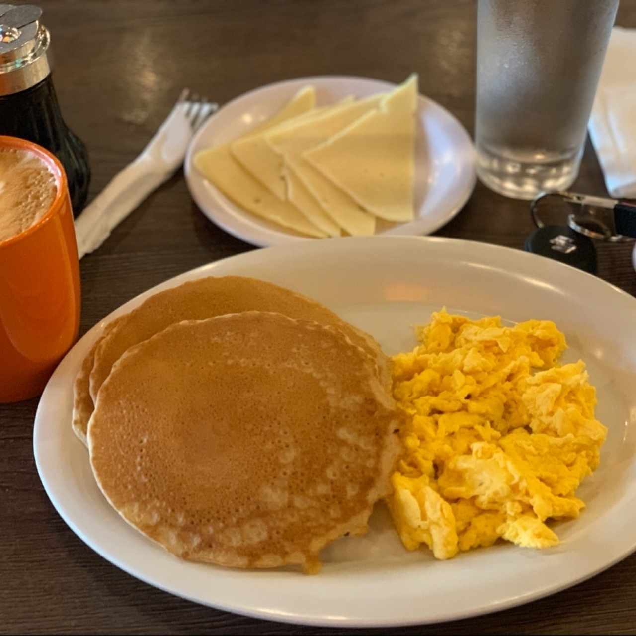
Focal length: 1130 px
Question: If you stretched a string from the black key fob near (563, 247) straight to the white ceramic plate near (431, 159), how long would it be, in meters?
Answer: 0.104 m

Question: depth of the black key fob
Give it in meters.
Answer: 0.583 m

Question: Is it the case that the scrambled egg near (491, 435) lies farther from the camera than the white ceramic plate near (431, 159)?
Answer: No

